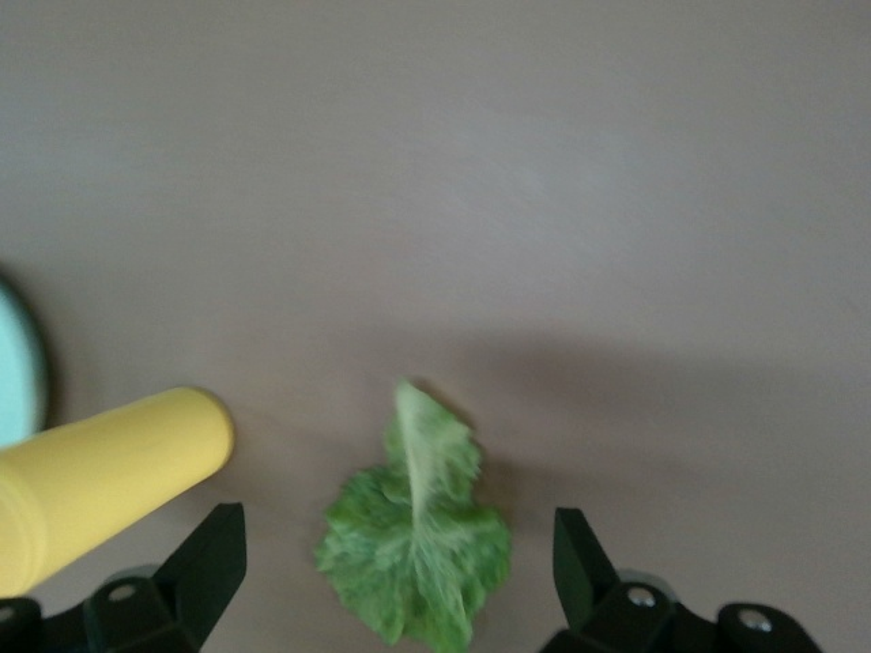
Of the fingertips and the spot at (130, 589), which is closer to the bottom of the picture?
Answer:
the spot at (130, 589)
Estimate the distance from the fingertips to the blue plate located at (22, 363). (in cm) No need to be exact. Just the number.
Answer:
36
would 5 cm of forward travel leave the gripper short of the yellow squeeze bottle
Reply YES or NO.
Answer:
YES
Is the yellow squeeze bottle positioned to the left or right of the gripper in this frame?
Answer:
left
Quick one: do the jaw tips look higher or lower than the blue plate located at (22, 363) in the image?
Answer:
lower
